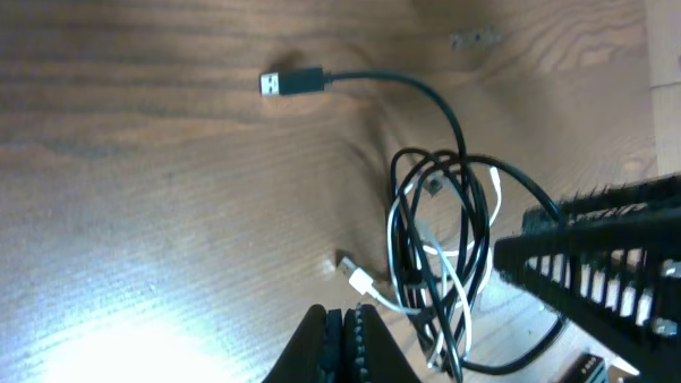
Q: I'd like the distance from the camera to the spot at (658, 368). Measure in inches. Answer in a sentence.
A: It's roughly 4.7 inches from the lens.
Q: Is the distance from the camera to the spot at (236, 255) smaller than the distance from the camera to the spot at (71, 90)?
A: no
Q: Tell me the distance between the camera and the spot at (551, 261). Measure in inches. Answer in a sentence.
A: Its depth is about 5.9 inches.
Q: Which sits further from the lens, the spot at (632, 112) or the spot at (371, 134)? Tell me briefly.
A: Looks like the spot at (632, 112).
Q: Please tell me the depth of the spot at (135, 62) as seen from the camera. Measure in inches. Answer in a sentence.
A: The depth is 7.5 inches.
